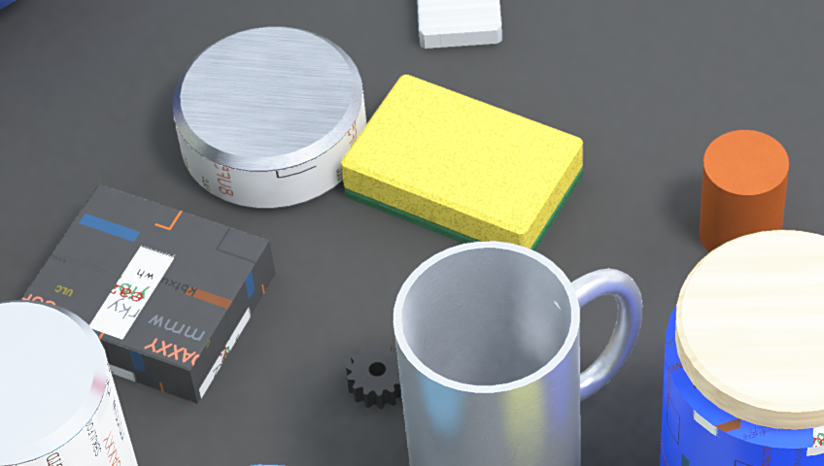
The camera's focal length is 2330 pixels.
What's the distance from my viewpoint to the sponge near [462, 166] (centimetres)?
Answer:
about 101.3 centimeters
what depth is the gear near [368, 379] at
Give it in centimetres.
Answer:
about 96.6 centimeters
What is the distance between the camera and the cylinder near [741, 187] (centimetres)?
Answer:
about 96.7 centimeters
